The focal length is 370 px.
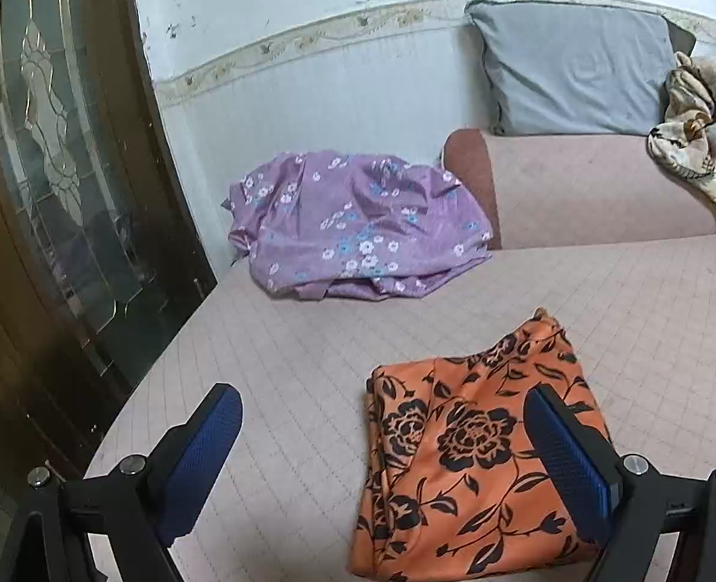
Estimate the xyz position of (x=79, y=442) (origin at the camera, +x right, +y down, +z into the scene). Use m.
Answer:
(-0.642, 0.346, 0.617)

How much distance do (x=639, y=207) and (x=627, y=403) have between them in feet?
1.647

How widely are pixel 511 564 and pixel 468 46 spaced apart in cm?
100.5

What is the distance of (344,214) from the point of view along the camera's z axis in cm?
72.7

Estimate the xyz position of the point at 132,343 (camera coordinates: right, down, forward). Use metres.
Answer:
(-0.604, 0.142, 0.853)

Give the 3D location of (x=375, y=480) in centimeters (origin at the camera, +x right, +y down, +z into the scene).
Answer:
(1.4, 16.8, 29.9)

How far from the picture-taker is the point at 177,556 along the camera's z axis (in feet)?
0.899

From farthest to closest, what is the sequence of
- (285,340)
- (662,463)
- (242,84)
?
1. (242,84)
2. (285,340)
3. (662,463)

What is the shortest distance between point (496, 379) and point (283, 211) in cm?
61.3

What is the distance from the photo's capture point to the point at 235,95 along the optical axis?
0.941m

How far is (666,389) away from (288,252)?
626 mm

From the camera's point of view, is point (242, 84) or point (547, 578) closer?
point (547, 578)

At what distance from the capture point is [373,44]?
31.79 inches

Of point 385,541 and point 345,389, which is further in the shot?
point 345,389

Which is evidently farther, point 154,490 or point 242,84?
point 242,84

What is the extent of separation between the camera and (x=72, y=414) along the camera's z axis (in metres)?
0.619

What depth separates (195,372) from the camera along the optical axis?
533 mm

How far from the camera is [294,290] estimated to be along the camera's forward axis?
0.683m

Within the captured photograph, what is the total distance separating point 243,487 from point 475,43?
3.336 ft

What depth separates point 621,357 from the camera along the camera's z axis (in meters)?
0.383

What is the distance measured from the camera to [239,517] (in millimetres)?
314

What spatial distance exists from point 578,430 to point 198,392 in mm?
518

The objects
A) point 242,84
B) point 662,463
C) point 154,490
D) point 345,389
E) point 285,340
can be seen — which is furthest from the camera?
point 242,84
